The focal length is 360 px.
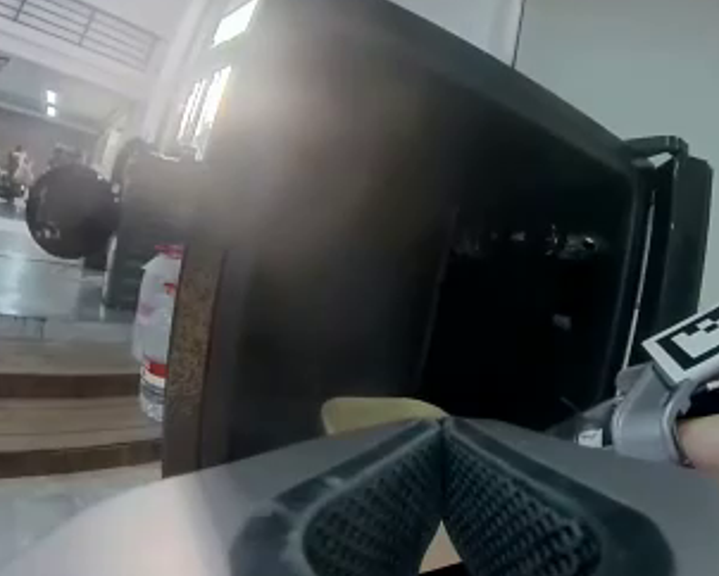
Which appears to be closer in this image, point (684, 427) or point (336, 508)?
point (336, 508)

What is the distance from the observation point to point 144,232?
2.111 meters

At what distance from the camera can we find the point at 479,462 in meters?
0.090

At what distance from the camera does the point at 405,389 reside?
23.50 inches

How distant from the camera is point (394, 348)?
22.59 inches

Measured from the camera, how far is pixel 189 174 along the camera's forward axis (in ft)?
7.254

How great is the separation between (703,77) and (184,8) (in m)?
6.434

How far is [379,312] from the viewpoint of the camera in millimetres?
555

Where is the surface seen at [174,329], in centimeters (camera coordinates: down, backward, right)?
(2.3, -18.9, -9.8)

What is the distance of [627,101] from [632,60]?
216 mm

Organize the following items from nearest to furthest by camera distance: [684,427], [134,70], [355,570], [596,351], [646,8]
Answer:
[355,570] < [684,427] < [596,351] < [646,8] < [134,70]

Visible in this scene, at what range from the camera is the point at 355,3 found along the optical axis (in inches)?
7.25

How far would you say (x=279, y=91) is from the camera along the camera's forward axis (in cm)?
18.5

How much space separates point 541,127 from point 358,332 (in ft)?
1.272

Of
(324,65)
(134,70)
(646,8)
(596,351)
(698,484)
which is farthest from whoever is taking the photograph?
(134,70)

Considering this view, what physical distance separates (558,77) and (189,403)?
6.091 feet

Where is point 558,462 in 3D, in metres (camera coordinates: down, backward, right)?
(0.045, -0.077, 0.047)

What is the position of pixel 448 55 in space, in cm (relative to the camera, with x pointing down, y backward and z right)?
(-15.8, -20.9, 5.5)

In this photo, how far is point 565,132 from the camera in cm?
25.0

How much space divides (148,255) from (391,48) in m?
2.354

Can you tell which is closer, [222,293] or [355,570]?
[355,570]

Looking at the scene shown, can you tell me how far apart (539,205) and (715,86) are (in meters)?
1.473

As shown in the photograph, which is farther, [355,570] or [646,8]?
[646,8]
